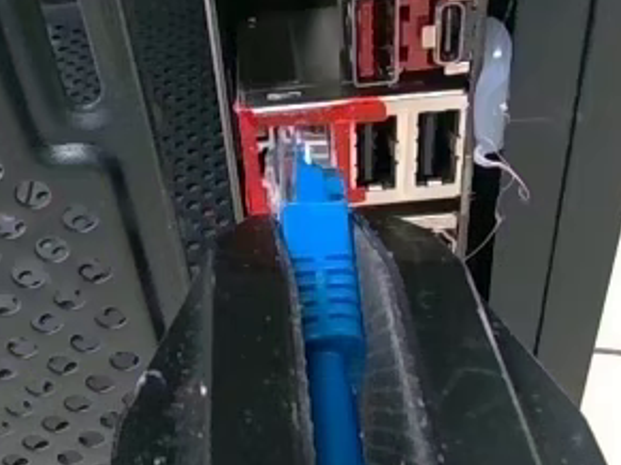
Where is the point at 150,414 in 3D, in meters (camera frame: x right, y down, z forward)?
(-0.013, 0.014, 0.067)

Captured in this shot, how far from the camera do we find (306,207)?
93 mm

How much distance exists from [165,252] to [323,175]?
1.46 inches

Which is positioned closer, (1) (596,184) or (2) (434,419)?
(2) (434,419)

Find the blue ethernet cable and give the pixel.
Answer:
(327,293)

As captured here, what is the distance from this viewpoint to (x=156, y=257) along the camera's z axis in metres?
0.128

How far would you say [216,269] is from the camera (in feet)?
0.252

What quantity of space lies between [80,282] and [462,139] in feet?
0.200

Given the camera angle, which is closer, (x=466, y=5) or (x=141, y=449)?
(x=141, y=449)

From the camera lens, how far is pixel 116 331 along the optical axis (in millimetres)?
136

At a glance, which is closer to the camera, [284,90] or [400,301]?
[400,301]

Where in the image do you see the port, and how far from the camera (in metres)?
[255,161], 0.121 metres

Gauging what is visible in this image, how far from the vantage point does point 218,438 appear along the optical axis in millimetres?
62

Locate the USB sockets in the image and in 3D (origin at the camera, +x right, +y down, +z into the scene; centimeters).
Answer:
(402, 146), at (1.3, -1.3, 12.3)

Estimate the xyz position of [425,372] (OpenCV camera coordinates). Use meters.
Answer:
(0.009, 0.011, 0.069)

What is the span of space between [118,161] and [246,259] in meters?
0.044

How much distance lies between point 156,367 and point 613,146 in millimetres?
82

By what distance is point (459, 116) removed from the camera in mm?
120

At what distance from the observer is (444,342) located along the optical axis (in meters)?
0.071

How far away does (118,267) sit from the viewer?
127mm
